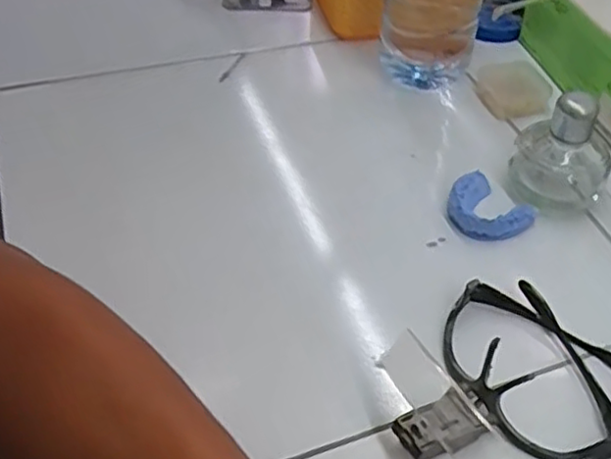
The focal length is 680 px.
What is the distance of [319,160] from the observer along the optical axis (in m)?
0.707

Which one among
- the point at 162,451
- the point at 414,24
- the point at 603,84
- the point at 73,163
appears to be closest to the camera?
the point at 162,451

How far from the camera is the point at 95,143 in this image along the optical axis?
70.0cm

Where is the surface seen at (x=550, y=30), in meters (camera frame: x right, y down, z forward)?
(0.231, -0.187, 0.624)

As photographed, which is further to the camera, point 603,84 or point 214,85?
point 214,85

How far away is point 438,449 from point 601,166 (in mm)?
259

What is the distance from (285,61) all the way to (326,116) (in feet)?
0.211

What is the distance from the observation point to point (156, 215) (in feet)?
2.519

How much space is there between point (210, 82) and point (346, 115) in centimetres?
13.1

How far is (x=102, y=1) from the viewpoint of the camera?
0.817 metres

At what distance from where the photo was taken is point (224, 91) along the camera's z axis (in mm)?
657

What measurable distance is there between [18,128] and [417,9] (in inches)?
15.04

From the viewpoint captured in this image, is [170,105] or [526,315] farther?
[170,105]

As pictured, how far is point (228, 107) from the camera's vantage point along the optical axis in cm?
67.0

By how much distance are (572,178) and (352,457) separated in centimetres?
26.2

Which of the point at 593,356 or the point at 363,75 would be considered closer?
the point at 593,356

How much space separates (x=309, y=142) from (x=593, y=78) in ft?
0.916

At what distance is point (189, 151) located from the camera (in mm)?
722

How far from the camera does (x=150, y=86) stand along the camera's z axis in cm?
64.7

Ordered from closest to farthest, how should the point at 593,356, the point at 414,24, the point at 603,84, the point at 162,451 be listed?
1. the point at 162,451
2. the point at 593,356
3. the point at 603,84
4. the point at 414,24

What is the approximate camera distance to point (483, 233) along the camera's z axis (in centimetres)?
47.5

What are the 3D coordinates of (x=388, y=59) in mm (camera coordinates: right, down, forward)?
(81, -162, 654)

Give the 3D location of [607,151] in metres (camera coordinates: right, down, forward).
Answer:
(0.225, -0.059, 0.486)
